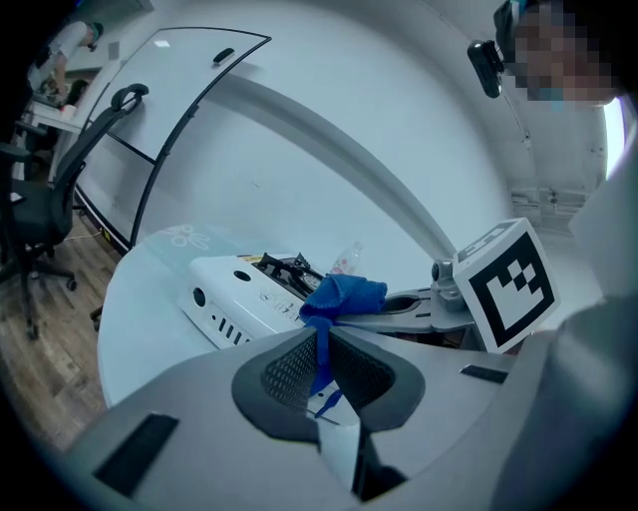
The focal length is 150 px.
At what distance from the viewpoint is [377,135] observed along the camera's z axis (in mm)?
700

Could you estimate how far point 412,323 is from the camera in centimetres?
9.5

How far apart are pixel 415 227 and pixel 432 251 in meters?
0.31

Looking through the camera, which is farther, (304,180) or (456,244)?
(456,244)

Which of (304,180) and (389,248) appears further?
(389,248)

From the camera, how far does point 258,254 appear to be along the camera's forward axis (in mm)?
535

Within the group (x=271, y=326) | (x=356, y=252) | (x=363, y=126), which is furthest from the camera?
(x=363, y=126)

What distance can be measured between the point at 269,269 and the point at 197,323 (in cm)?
13.1

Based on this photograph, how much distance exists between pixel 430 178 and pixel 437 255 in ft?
2.29

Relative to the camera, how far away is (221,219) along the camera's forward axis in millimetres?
796

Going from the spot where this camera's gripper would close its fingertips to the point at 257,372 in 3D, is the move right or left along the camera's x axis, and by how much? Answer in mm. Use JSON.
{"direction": "left", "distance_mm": 34}

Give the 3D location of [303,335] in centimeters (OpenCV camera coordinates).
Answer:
(-1.0, 5.5, 9.2)

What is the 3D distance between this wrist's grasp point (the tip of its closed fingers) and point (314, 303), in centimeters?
4.2

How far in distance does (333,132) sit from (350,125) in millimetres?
102

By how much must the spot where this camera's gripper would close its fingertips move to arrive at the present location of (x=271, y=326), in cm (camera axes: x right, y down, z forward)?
(-5.2, 1.4, 1.8)

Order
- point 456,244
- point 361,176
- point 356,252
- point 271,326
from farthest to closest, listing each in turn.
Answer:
point 456,244, point 361,176, point 356,252, point 271,326

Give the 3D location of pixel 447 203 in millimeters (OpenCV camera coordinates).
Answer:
(959, -381, 896)

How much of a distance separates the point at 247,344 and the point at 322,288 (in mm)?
100

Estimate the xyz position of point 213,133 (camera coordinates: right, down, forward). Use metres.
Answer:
(-0.640, -0.735, 0.655)

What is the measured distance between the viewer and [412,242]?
1.06 m

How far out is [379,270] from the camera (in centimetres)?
105.6

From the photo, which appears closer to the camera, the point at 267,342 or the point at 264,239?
the point at 267,342

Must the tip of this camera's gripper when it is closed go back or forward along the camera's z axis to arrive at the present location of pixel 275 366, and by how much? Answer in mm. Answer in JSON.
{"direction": "back", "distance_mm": 49}

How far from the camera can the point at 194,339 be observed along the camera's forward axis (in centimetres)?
13.0

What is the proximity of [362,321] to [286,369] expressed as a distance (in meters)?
0.08

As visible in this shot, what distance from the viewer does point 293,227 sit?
890mm

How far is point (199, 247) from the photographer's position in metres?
0.32
